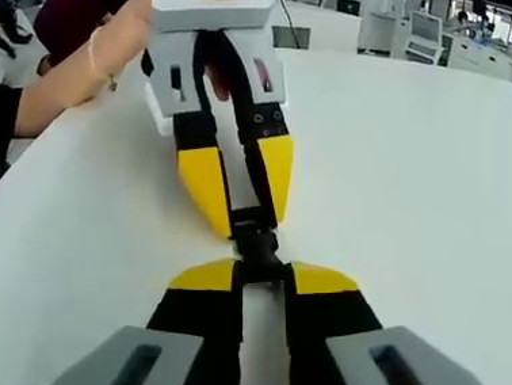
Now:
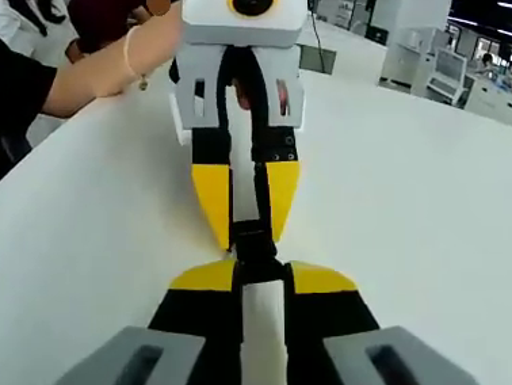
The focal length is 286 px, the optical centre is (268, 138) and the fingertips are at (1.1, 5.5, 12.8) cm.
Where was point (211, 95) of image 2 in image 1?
[189, 80]
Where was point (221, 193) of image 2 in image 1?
[214, 175]
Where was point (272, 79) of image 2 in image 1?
[250, 58]
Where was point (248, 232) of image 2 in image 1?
[245, 221]
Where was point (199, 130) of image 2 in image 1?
[181, 116]
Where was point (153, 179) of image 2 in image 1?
[135, 177]
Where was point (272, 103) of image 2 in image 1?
[253, 82]
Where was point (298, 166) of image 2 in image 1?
[290, 139]
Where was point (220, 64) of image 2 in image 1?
[193, 50]
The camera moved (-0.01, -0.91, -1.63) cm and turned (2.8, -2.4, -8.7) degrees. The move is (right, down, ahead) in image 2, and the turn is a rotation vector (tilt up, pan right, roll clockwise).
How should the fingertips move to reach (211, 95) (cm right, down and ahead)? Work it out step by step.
Same point in image 1: (189, 80)
Lens distortion: too large to triangulate
Depth by eye ≈ 16.2 cm
Right of the camera = (x - centre x) · depth / focal length = (211 - 268) · 16.2 / 286 = -3.2 cm
Down from the camera = (y - centre y) · depth / focal length = (95 - 138) · 16.2 / 286 = -2.4 cm
Offset = (right, down, depth) - fingertips = (-3.2, -2.4, 16.2) - (1.1, 5.5, 12.8) = (-4.3, -7.9, 3.4) cm
Between the fingers? no
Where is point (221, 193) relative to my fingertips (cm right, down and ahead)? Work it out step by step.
Same point in image 1: (214, 175)
Lens distortion: small
With the camera's turn undone = (214, 175) rotated by (-2.8, 2.4, 8.7) degrees = (220, 181)
Disparity in y = 181 - 193 = -12 px
Pixels from centre = 181 - 138 = 43 px
Depth = (focal length · move down - pixels from centre · move ahead) / disparity = (286 · (-0.91) - 43 · (-1.63)) / (-12) = (-260.26 - (-70.09)) / (-12) = -190.17 / (-12) = 15.8 cm
Right of the camera = (x - centre x) · depth / focal length = (221 - 268) · 15.8 / 286 = -2.6 cm
Down from the camera = (y - centre y) · depth / focal length = (193 - 138) · 15.8 / 286 = 3.0 cm
Offset = (right, down, depth) - fingertips = (-2.6, 3.0, 15.8) - (1.1, 5.5, 12.8) = (-3.7, -2.5, 3.0) cm
Between the fingers? no
